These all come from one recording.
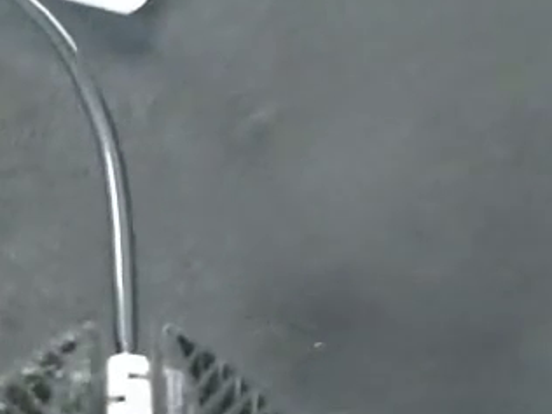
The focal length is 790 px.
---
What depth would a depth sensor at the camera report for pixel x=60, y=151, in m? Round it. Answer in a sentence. It's about 0.19 m away.
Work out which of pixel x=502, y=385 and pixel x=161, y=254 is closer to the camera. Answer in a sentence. That's pixel x=161, y=254.
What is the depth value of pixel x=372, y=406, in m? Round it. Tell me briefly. Somewhere near 0.23 m.
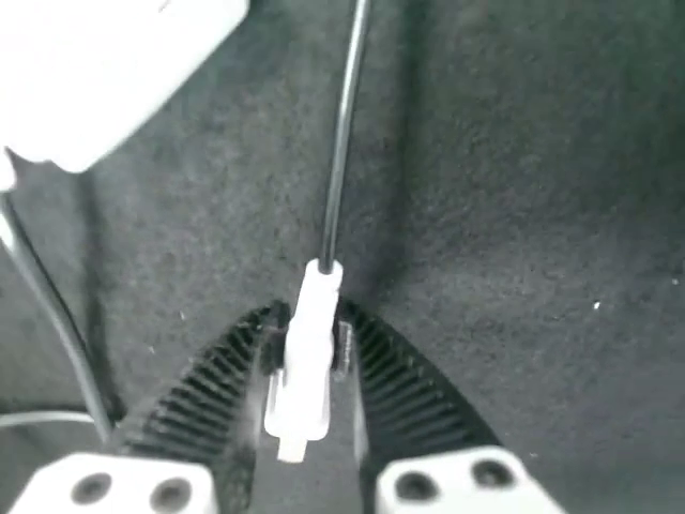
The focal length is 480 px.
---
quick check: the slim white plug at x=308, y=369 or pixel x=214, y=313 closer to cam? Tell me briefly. the slim white plug at x=308, y=369
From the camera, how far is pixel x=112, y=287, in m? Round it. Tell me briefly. 0.14 m from the camera.
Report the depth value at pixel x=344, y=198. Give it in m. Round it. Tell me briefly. 0.12 m or so.
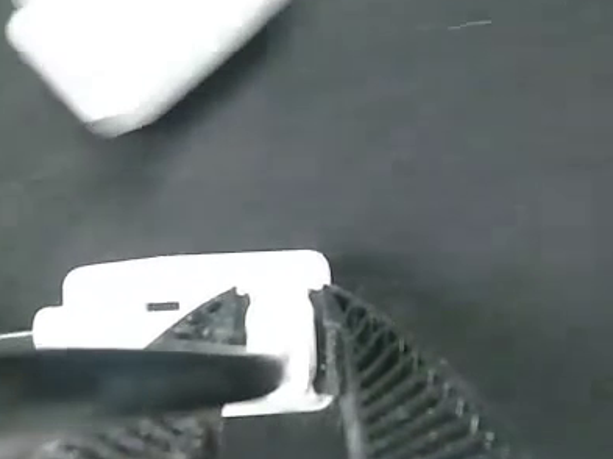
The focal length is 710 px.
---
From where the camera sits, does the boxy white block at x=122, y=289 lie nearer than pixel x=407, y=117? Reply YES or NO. YES
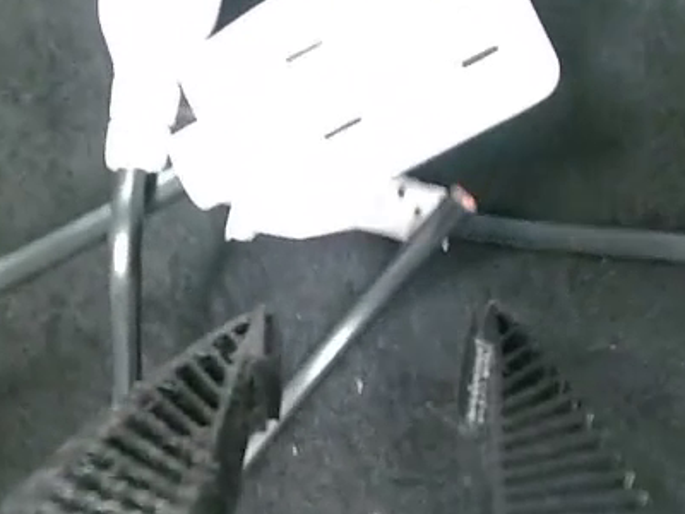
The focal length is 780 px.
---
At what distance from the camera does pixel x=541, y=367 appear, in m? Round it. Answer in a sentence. That's 0.11 m.
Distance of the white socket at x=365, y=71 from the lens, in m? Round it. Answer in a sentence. The camera is 0.11 m from the white socket at x=365, y=71.
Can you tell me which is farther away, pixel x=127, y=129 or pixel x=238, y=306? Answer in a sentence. Pixel x=238, y=306 lies farther out.
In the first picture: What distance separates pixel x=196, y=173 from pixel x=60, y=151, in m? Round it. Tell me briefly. Around 0.04 m.
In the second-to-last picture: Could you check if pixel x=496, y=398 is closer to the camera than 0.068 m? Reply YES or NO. NO
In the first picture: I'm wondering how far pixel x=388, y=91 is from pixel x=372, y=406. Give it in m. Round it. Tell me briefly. Estimated: 0.09 m.
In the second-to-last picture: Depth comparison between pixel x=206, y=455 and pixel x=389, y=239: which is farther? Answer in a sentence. Pixel x=389, y=239 is further away.
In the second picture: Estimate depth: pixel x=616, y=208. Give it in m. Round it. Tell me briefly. Maybe 0.12 m.
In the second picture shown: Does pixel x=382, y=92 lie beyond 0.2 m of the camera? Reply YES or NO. NO
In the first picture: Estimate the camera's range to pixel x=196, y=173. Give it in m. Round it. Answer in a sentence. Its depth is about 0.21 m.
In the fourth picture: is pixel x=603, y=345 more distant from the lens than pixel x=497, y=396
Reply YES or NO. YES
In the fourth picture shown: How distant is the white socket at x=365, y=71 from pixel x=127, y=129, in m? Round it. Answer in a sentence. I get 0.04 m.
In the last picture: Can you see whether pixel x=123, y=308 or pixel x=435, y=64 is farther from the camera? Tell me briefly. Pixel x=123, y=308, by depth.
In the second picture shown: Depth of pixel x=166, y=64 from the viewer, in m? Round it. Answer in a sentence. The depth is 0.09 m.
